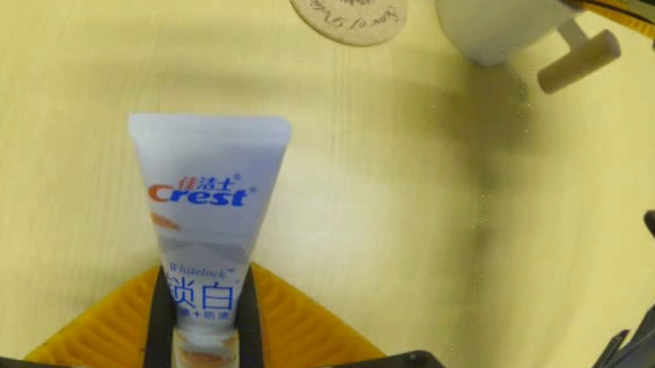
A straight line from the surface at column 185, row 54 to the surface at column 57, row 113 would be 0.090 m long.
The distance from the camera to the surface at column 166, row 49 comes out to 0.191 m.
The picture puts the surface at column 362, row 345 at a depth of 0.104 m.
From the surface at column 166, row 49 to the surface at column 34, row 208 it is 0.140 m.
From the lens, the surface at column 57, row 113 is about 0.171 m away.
